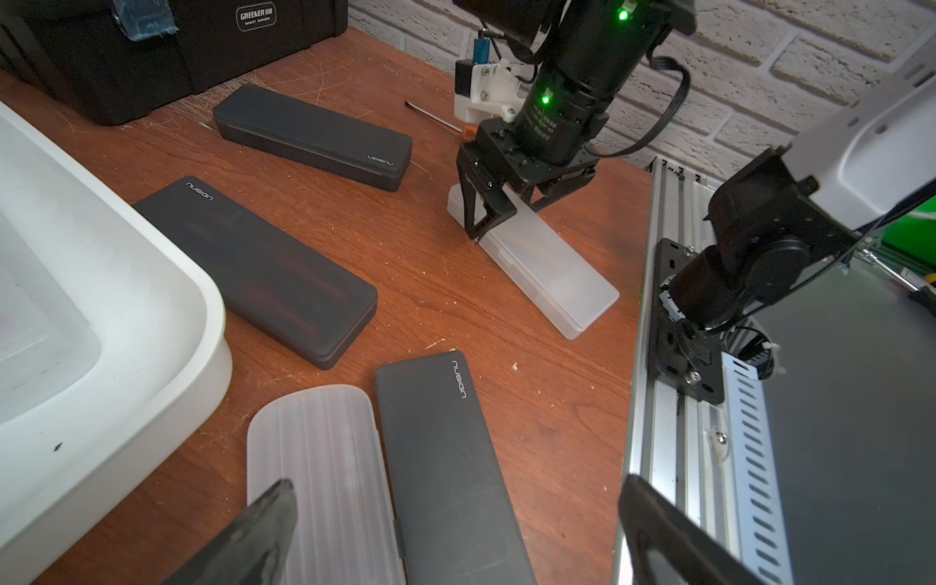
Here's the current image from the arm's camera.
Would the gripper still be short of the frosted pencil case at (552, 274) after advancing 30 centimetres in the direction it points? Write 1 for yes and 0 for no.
0
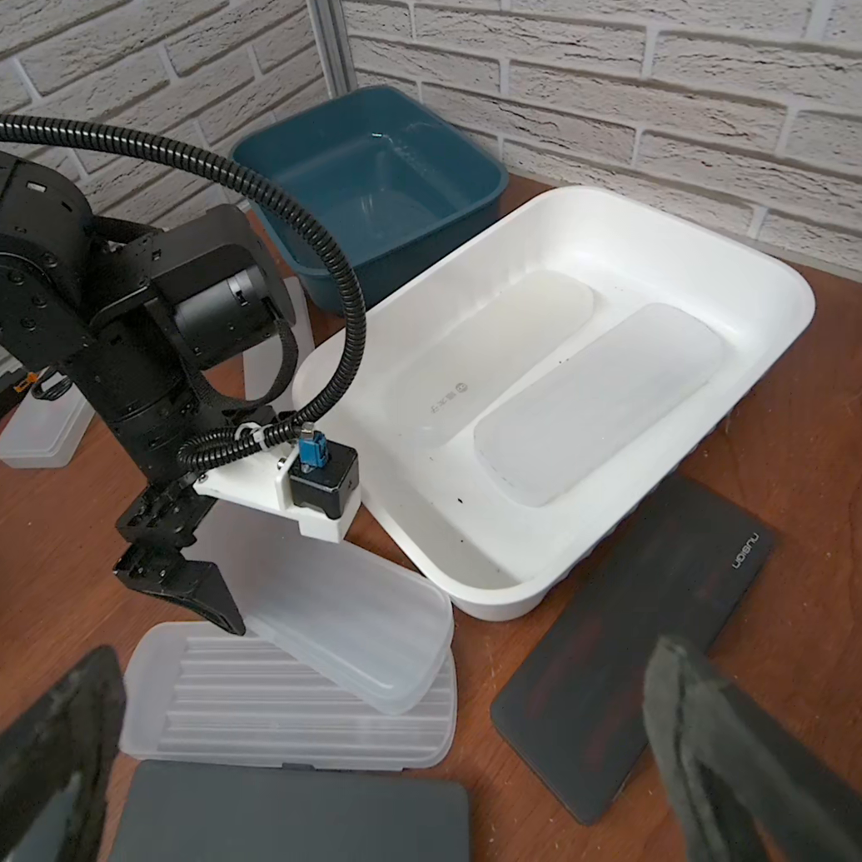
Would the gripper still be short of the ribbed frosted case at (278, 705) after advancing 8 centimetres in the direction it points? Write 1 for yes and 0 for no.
1
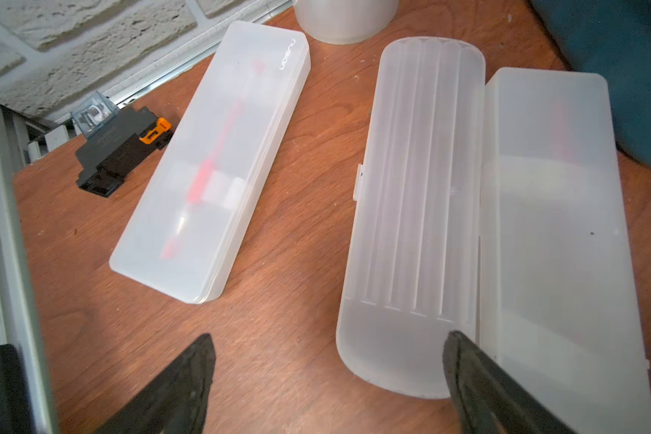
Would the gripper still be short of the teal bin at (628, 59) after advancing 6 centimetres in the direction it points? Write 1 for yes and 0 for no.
1
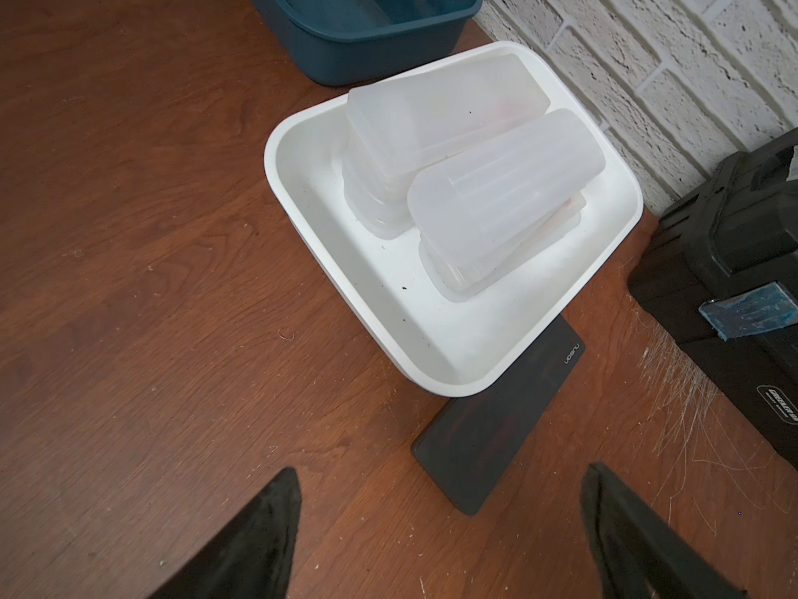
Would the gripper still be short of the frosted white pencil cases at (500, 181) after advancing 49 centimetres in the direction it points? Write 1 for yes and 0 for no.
0
